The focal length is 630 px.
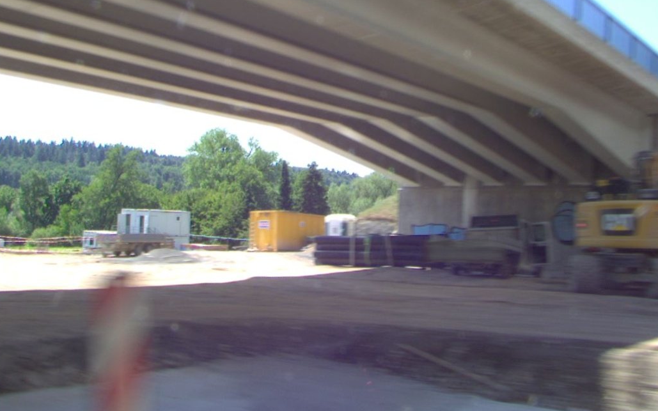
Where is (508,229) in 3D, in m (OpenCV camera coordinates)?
(6.50, 0.82, 23.14)

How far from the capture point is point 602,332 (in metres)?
10.9

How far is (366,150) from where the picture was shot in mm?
28810

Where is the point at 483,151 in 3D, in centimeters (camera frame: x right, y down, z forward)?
(601, -202, 2491)

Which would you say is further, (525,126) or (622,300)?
(525,126)

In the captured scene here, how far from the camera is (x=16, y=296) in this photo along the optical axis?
13.5 m

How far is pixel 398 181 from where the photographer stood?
30.9m

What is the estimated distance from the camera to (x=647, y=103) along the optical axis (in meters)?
24.6

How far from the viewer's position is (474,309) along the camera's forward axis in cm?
1413

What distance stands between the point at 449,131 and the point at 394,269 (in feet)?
19.0

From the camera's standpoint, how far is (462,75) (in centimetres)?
1626

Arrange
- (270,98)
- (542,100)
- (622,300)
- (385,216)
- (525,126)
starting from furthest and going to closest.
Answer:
1. (385,216)
2. (525,126)
3. (270,98)
4. (542,100)
5. (622,300)

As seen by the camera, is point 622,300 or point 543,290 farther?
point 543,290

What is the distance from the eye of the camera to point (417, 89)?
1779cm

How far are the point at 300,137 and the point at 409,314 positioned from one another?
46.4 ft

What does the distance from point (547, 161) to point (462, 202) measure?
18.7 ft

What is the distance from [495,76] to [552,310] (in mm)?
6379

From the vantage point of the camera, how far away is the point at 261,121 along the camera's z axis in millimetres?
23507

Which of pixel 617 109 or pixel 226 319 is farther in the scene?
pixel 617 109

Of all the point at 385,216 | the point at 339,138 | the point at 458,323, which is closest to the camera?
the point at 458,323

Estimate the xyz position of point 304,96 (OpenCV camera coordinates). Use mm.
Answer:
(-799, -3373, 20094)

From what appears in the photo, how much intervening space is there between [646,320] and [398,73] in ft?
28.4

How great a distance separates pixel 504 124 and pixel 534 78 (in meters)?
2.80
